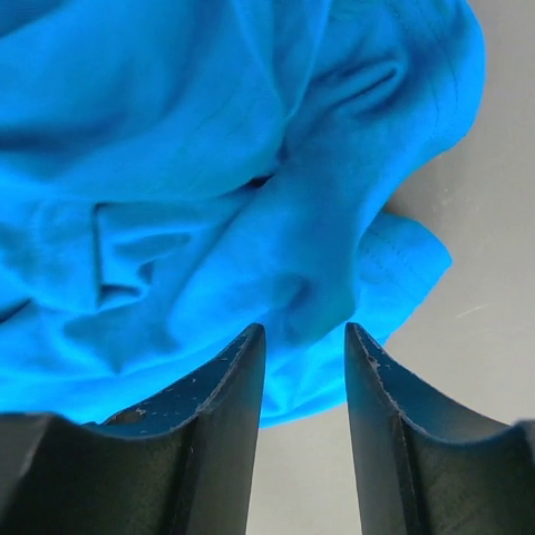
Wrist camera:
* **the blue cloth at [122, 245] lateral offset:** left by 6.7 cm
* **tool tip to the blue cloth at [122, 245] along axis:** 3.1 cm
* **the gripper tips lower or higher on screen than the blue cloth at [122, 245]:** lower
